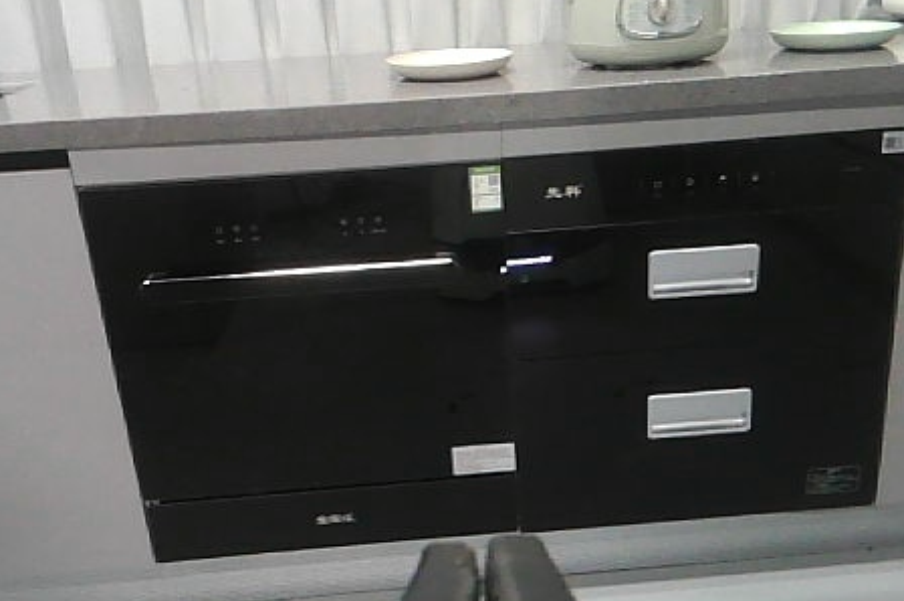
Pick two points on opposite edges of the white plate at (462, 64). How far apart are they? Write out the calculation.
True size ≈ 17.5 cm
Edge pixels: (388, 64), (505, 64)
Apparent size = 505 − 388 = 117 px
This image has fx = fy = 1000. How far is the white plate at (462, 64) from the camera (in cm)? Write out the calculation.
Depth = focal length × true size / apparent size = 1000 × 17.5 / 117 = 149.6 cm
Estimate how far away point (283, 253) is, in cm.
143.1
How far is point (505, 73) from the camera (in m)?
1.527
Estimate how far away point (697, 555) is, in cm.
169.6
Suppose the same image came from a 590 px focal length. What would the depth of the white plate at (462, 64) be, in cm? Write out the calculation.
Depth = focal length × true size / apparent size = 590 × 17.5 / 117 = 88.2 cm
